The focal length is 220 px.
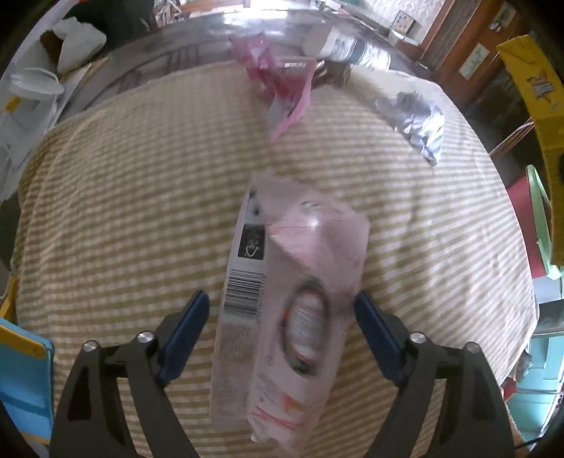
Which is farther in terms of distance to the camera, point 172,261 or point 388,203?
point 388,203

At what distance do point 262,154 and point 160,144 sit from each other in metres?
0.10

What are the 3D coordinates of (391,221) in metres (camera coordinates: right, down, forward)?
(0.090, -0.014, 0.162)

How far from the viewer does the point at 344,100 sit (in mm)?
198

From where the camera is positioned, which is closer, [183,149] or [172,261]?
[172,261]

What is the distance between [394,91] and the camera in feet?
0.73

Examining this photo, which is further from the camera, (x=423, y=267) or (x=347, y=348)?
(x=423, y=267)

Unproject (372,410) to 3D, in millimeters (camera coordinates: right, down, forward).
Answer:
(70, 136, 119)

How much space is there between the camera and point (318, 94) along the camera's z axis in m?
0.20

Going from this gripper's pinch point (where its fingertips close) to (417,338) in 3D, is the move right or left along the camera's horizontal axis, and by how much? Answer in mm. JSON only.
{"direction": "right", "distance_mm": 54}

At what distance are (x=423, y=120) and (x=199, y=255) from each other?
0.23 m

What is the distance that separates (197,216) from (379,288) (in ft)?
0.46

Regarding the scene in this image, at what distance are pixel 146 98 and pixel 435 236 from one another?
34.1cm

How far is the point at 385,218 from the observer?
162 millimetres

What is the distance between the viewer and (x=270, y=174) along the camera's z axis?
161 millimetres

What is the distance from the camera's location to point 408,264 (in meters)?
0.15

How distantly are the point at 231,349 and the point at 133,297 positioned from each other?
7.9cm

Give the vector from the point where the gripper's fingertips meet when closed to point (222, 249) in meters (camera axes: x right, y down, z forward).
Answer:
(-0.040, -0.027, 0.012)

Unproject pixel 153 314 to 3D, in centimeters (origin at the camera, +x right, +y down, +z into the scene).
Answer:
(-8.8, 5.3, 12.4)

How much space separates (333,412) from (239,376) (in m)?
0.07

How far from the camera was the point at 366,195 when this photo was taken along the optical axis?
16.5 centimetres

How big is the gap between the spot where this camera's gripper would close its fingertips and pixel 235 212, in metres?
0.07

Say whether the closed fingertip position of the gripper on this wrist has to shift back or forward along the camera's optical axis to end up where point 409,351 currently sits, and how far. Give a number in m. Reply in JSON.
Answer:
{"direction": "back", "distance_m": 0.065}

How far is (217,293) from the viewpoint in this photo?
0.440 ft

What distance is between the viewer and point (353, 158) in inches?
6.87
